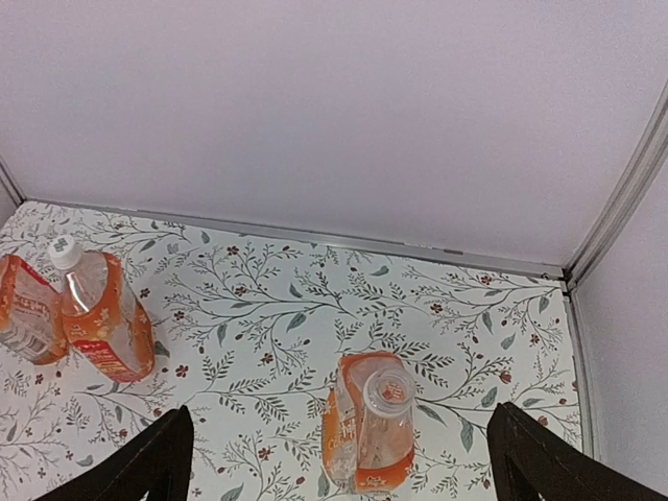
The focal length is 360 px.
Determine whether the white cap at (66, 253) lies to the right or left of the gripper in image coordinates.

left

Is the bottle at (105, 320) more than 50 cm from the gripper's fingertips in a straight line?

no

